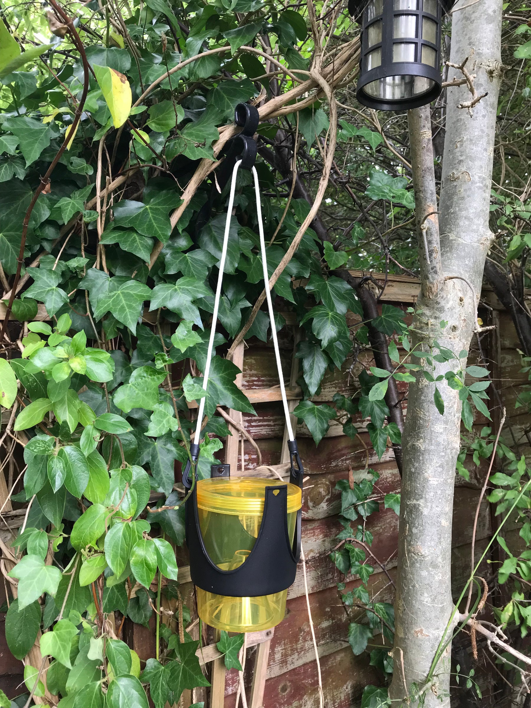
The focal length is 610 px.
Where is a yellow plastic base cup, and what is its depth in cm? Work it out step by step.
Location: (235, 545)
Opposite edges: (238, 477), (239, 632)
Apparent span = sqrt((239 - 238)**2 + (632 - 477)**2) = 155 px
Actual span ~ 16.1 cm
Depth = focal length * actual span / apparent span = 610 * 16.1 / 155 = 63.4 cm
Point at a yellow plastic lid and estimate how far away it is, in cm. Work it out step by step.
Location: (241, 495)
Opposite edges: (197, 494), (301, 496)
Apparent span = sqrt((301 - 197)**2 + (496 - 494)**2) = 104 px
Actual span ~ 10.9 cm
Depth = focal length * actual span / apparent span = 610 * 10.9 / 104 = 63.9 cm
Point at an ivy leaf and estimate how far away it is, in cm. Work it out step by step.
Location: (148, 214)
Opposite edges: (115, 217), (178, 204)
Apparent span = sqrt((178 - 115)**2 + (217 - 204)**2) = 64 px
Actual span ~ 7.8 cm
Depth = focal length * actual span / apparent span = 610 * 7.8 / 64 = 74.3 cm
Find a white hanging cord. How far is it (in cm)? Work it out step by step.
Location: (219, 298)
Opposite edges: (240, 160), (242, 459)
Apparent span = sqrt((242 - 240)**2 + (459 - 160)**2) = 299 px
Actual span ~ 31.8 cm
Depth = focal length * actual span / apparent span = 610 * 31.8 / 299 = 64.9 cm
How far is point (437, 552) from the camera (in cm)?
79.0
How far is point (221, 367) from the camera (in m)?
0.779
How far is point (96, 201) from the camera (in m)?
0.720
